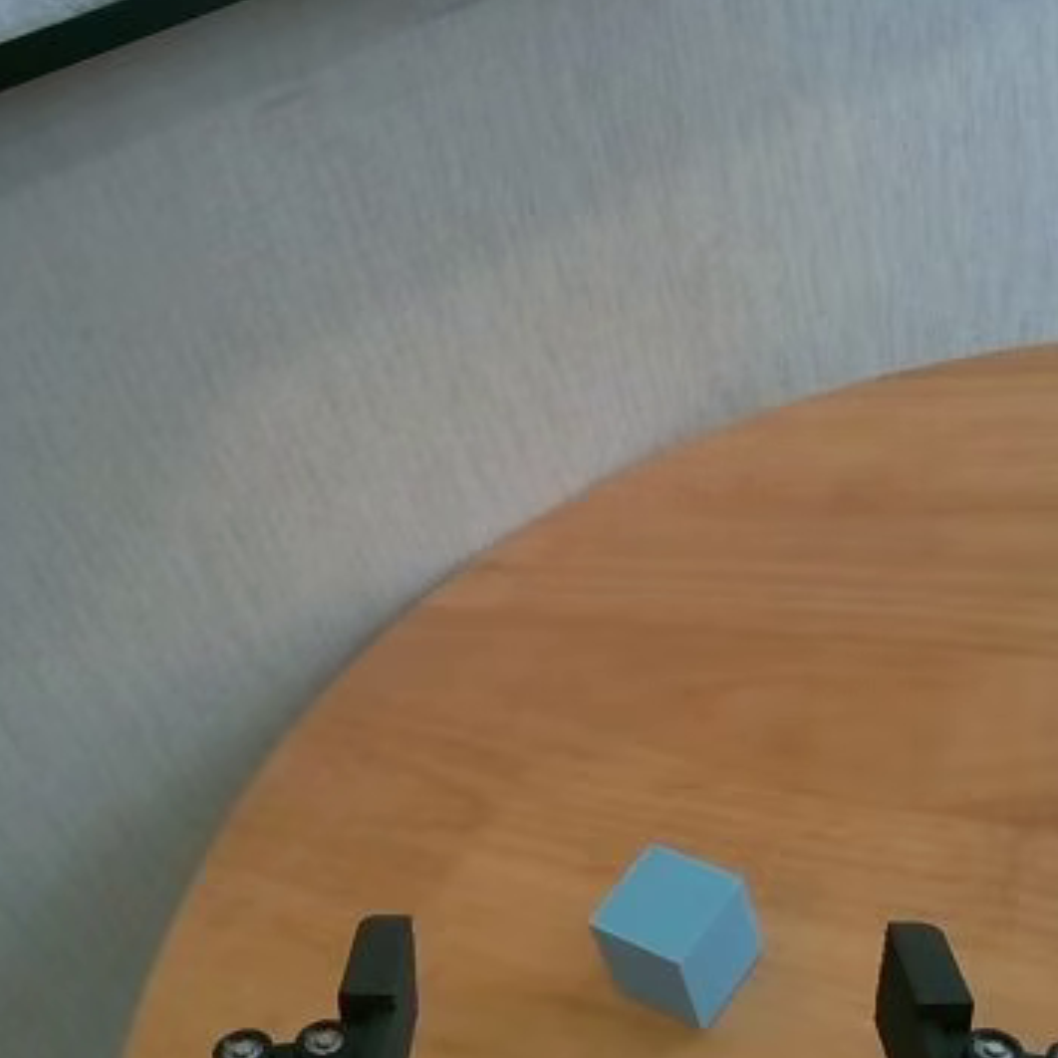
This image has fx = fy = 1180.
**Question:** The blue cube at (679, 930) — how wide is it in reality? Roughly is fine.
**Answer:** 41 millimetres

